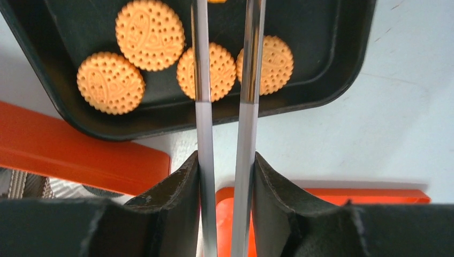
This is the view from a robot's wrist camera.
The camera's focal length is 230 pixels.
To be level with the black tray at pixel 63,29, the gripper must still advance 7 centimeters.
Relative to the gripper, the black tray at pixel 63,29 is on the left.
